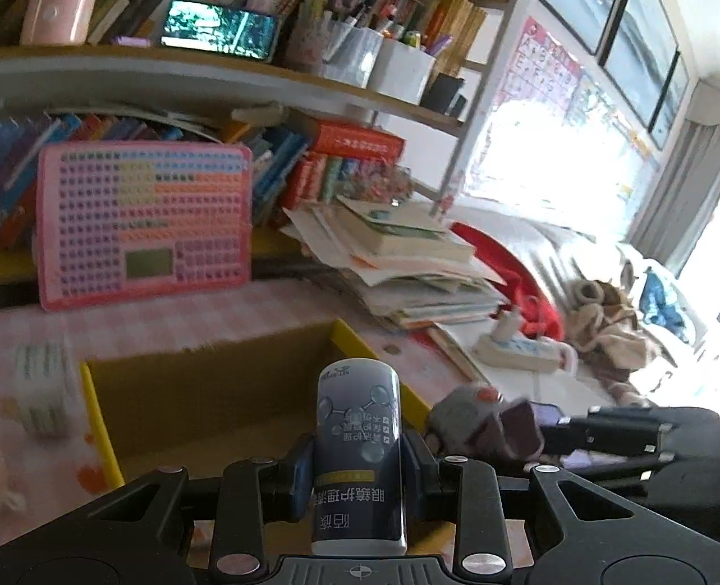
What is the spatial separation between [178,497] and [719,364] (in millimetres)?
3700

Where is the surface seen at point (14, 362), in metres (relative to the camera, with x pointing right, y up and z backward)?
(-0.291, -0.049, -0.260)

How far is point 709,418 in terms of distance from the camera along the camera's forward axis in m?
0.161

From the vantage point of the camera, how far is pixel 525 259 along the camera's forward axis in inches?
52.75

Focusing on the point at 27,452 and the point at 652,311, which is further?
the point at 652,311

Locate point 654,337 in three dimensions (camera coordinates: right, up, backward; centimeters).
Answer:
(176.5, -21.6, -205.4)

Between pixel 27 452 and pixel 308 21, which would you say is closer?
pixel 27 452

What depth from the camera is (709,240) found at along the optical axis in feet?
8.612

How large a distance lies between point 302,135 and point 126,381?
1.789 ft

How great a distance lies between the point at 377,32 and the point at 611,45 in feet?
4.940

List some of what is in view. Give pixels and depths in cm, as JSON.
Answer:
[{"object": "white packet", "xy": [44, 388], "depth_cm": 26.5}, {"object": "open yellow cardboard box", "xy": [97, 419], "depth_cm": 21.3}, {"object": "pink keyboard toy", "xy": [145, 231], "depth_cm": 51.4}]

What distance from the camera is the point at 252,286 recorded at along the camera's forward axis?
64.5 centimetres

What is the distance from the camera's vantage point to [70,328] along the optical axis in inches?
16.82

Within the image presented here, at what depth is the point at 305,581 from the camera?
2.05 inches

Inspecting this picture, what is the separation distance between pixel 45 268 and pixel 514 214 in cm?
159.3

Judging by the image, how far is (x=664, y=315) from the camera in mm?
2386

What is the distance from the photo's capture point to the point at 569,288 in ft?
5.187

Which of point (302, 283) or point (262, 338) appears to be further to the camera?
point (302, 283)
